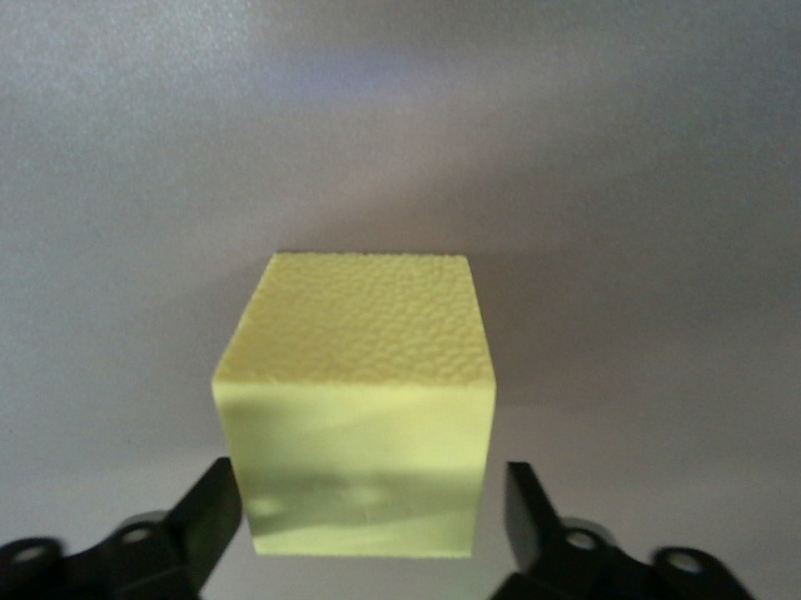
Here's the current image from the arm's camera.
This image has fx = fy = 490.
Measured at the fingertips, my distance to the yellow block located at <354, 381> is 78mm.
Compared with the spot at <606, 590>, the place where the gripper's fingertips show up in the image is higher.
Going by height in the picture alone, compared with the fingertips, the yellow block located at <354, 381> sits higher.
